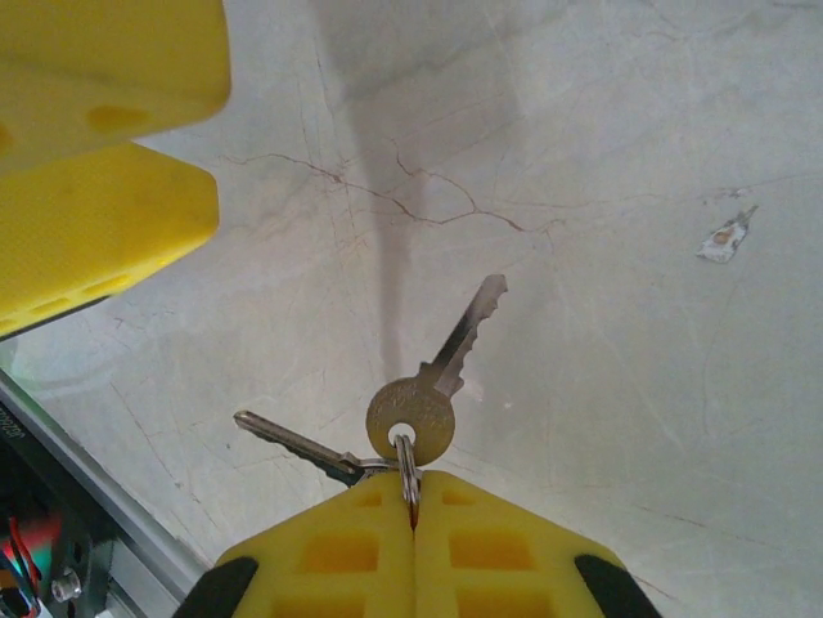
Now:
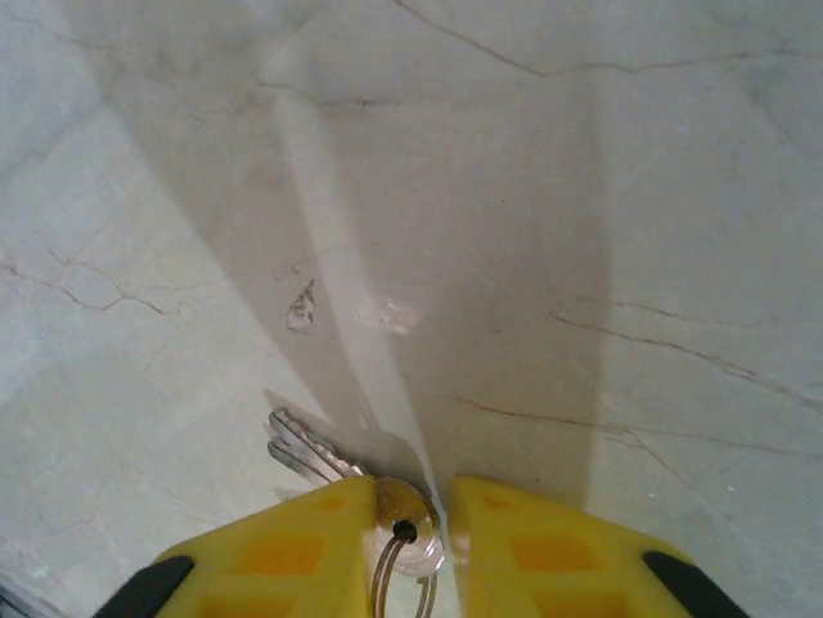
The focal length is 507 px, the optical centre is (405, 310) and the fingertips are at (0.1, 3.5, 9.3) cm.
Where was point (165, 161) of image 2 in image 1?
[602, 77]
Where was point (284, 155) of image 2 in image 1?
[775, 75]
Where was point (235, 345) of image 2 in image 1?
[610, 270]
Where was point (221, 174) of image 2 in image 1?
[673, 94]
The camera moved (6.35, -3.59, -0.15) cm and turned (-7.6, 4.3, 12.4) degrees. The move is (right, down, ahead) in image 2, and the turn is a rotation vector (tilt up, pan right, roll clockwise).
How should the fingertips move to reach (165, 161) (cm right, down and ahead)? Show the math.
In image 1: (602, 77)
Lens distortion: small
Corrected for the turn = (602, 77) rotated by (7.6, -4.3, -12.4) degrees = (509, -39)
Shift in x = 509 - 165 = 344 px
Pixels from centre = 509 - 405 = 104 px
Depth = (focal length × move right - pixels from centre × move ahead) / shift = (507 × 6.35 - 104 × (-0.15)) / 344 = (3219.45 - (-15.6)) / 344 = 3235.05 / 344 = 9.4 cm
Right of the camera = (x - centre x) × depth / focal length = (165 - 405) × 9.4 / 507 = -4.4 cm
Down from the camera = (y - centre y) × depth / focal length = (161 - 310) × 9.4 / 507 = -2.8 cm
From the fingertips = (right, down, depth) - fingertips = (-4.4, -2.8, 9.4) - (0.1, 3.5, 9.3) = (-4.5, -6.3, 0.1) cm
Between the fingers? no
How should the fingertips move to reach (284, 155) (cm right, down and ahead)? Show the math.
In image 1: (775, 75)
Lens distortion: small
Corrected for the turn = (775, 75) rotated by (7.6, -4.3, -12.4) degrees = (680, -73)
Shift in x = 680 - 284 = 396 px
Pixels from centre = 680 - 405 = 275 px
Depth = (focal length × move right - pixels from centre × move ahead) / shift = (507 × 6.35 - 275 × (-0.15)) / 396 = (3219.45 - (-41.25)) / 396 = 3260.7 / 396 = 8.2 cm
Right of the camera = (x - centre x) × depth / focal length = (284 - 405) × 8.2 / 507 = -2.0 cm
Down from the camera = (y - centre y) × depth / focal length = (155 - 310) × 8.2 / 507 = -2.5 cm
From the fingertips = (right, down, depth) - fingertips = (-2.0, -2.5, 8.2) - (0.1, 3.5, 9.3) = (-2.1, -6.0, -1.1) cm
Between the fingers? no
